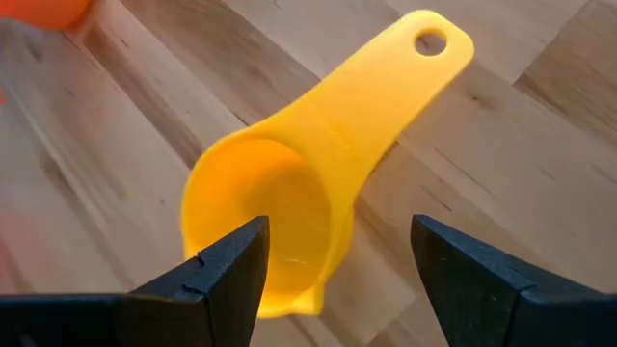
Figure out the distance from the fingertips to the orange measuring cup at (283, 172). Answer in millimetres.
53

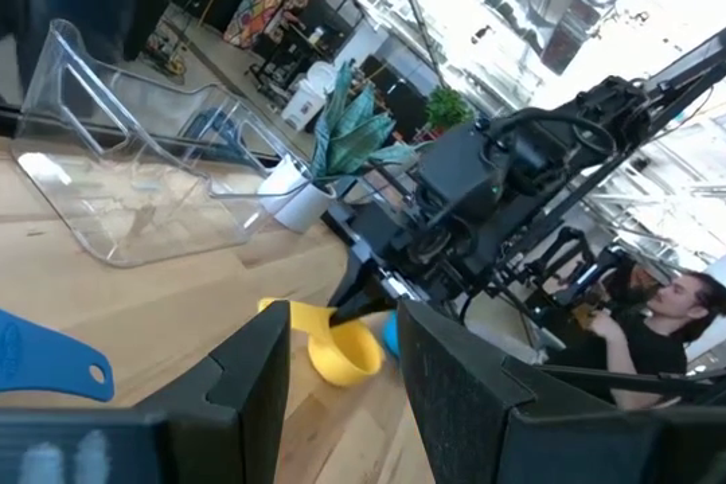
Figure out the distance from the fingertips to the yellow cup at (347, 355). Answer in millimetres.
339

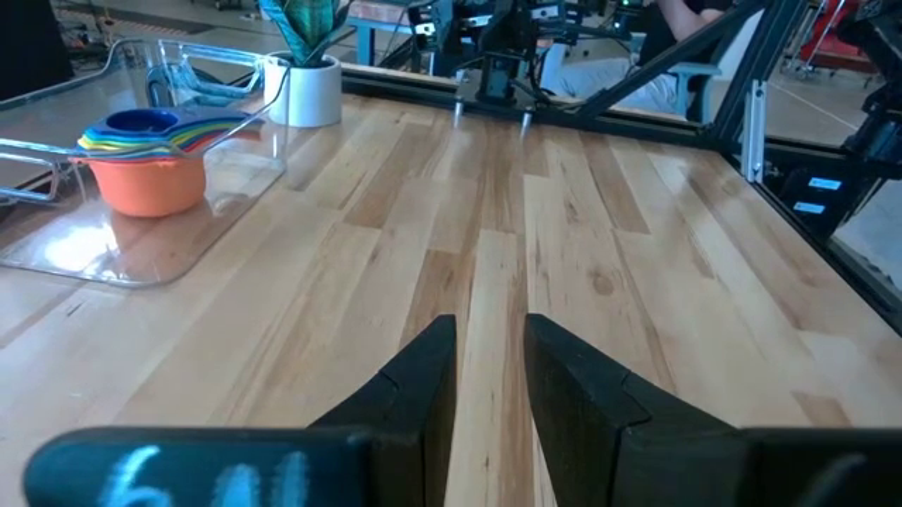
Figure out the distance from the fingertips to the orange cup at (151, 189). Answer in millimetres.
366

